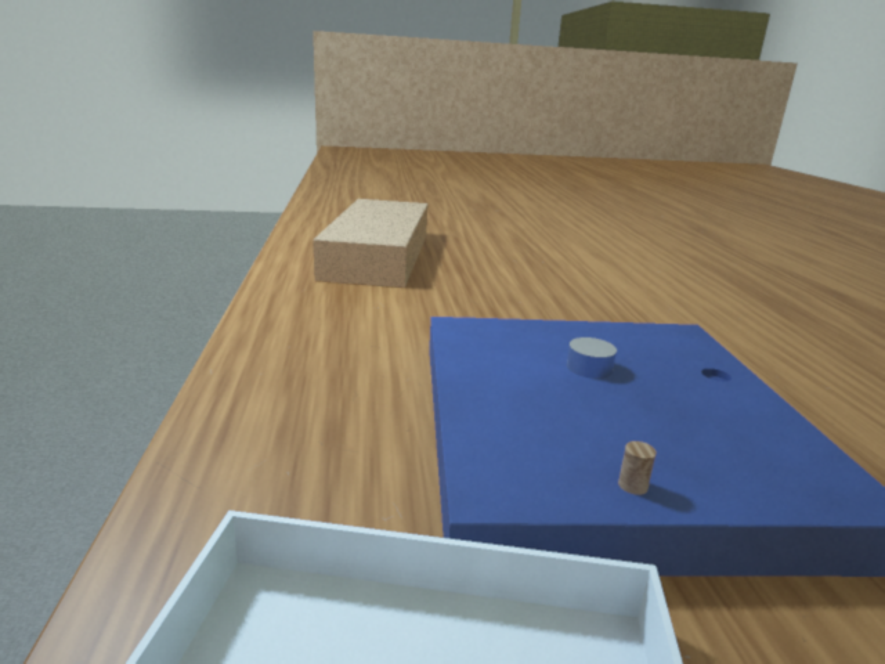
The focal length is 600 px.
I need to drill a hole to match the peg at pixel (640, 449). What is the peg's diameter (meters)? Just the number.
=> 0.011
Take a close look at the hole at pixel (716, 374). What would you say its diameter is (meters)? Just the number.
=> 0.015
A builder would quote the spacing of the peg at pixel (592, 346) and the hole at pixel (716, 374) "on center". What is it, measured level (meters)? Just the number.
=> 0.069
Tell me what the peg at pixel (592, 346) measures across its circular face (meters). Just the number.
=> 0.025
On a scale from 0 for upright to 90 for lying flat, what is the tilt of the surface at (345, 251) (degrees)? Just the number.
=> 0
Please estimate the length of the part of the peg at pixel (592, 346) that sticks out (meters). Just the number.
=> 0.013
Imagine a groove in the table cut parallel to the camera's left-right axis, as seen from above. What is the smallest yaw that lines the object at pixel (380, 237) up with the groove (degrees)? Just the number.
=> 86
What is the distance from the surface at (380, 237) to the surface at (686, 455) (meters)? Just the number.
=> 0.326
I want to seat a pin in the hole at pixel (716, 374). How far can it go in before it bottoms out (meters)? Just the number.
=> 0.004
